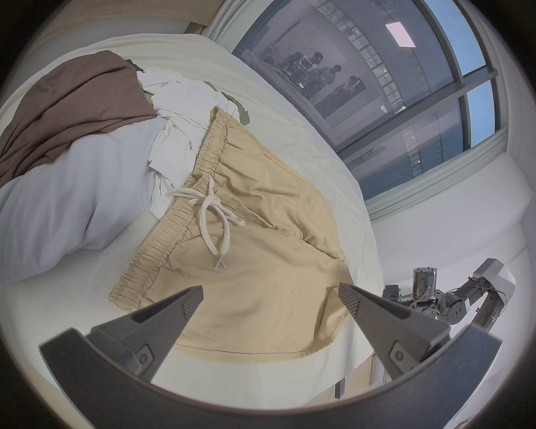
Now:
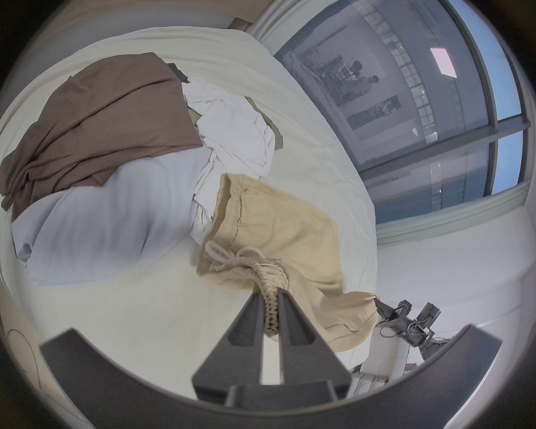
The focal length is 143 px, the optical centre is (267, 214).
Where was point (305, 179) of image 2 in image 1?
[280, 152]
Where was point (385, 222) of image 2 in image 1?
[372, 197]
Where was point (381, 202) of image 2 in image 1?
[364, 179]
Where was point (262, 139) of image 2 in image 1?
[223, 108]
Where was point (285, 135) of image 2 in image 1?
[250, 113]
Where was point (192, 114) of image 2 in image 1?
[147, 95]
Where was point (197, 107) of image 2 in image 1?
[153, 89]
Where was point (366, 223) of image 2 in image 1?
[354, 198]
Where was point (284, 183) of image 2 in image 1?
hidden
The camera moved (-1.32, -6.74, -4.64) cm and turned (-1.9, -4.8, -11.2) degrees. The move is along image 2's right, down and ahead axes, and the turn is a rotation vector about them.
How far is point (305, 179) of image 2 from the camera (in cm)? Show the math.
Match in image 1: (280, 152)
Lens distortion: small
Without the rotation = (280, 152) rotated by (1.9, 4.8, 11.2) degrees = (305, 150)
Shift in y = 150 - 179 = -29 px
Pixels from centre = 150 - 214 = -64 px
Depth = (focal length × move down - pixels from centre × move ahead) / shift = (143 × (-6.74) - (-64) × (-4.64)) / (-29) = (-963.82 - 296.96) / (-29) = -1260.78 / (-29) = 43.5 cm
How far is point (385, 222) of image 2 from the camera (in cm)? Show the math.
Match in image 1: (372, 197)
Lens distortion: too large to triangulate
Depth ≈ 122.7 cm
